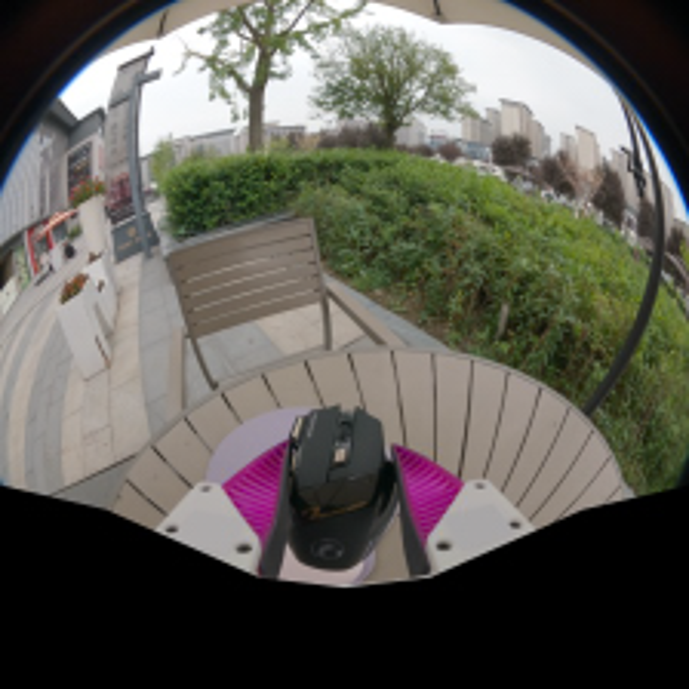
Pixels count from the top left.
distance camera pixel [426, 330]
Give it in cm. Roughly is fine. Around 179 centimetres
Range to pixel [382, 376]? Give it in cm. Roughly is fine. Around 42 centimetres
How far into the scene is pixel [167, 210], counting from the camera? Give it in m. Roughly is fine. Around 2.38 metres
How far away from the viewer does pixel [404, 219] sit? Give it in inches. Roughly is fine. Around 79 inches
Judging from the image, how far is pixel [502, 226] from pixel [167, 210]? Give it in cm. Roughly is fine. Around 344 centimetres
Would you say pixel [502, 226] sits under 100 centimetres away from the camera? No
